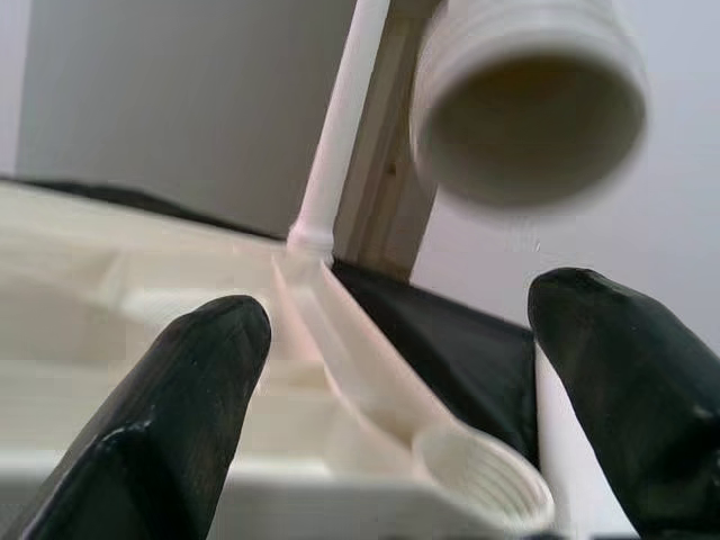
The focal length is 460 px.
| camera-to-spot at pixel x=163, y=408 distance | 6 centimetres. |
| the spot at pixel x=698, y=359 z distance from camera | 6 centimetres. |
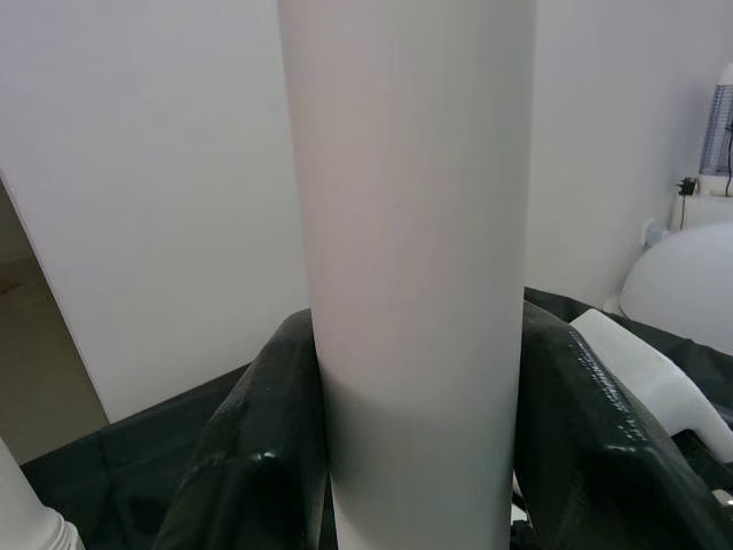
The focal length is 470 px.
| camera-to-white table leg at x=411, y=207 distance | 6 centimetres. |
| the spot at pixel x=396, y=423 z distance from camera | 7 centimetres. |
